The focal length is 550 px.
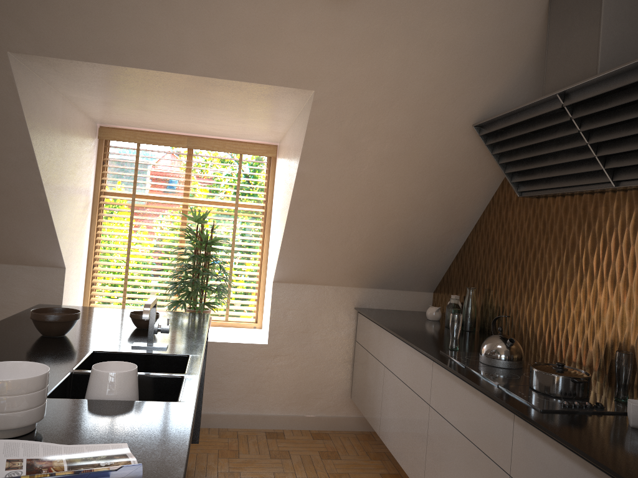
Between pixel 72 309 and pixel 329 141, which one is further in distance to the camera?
pixel 329 141

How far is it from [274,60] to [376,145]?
0.78m

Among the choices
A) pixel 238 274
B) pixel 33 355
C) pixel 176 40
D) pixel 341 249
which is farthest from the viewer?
pixel 238 274

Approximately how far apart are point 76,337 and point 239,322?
7.45ft

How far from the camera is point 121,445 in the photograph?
132cm

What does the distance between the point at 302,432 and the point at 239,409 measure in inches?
19.3

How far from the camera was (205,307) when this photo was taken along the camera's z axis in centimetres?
455

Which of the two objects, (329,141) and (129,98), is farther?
(129,98)

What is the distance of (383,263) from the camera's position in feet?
13.1

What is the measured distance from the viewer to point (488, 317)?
3.41 meters

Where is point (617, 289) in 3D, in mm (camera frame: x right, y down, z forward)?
(1257, 310, 2323)

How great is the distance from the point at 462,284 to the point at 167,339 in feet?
6.89

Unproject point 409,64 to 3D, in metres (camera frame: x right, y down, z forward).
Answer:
(0.44, -0.74, 2.72)

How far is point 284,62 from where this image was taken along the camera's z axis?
2.67 m

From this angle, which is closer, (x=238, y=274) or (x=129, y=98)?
(x=129, y=98)

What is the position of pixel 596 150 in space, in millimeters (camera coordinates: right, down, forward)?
(1152, -268, 2291)

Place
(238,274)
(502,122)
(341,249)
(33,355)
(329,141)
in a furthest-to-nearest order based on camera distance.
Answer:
(238,274), (341,249), (329,141), (502,122), (33,355)

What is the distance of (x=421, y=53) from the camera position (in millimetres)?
2672

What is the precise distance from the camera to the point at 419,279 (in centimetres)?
416

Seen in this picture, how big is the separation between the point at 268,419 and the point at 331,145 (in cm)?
217

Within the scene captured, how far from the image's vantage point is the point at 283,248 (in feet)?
12.5

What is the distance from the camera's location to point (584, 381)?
200cm

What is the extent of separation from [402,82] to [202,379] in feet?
6.99
